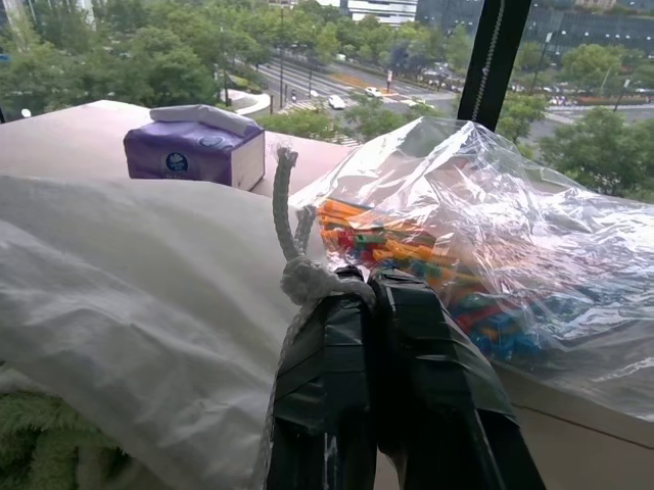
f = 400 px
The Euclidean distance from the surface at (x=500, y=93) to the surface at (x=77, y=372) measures 77 cm.
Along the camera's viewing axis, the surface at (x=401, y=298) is 7 cm out.
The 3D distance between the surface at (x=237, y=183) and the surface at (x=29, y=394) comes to 33 cm.
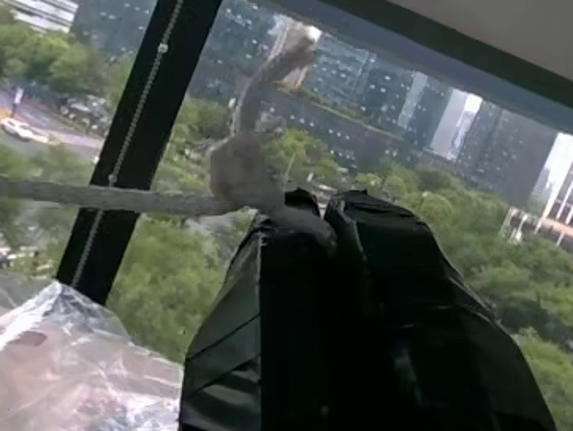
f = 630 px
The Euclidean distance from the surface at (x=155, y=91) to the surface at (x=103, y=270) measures 25 cm.
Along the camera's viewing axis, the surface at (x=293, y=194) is 9 cm out.
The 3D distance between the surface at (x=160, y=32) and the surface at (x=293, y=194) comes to 74 cm.
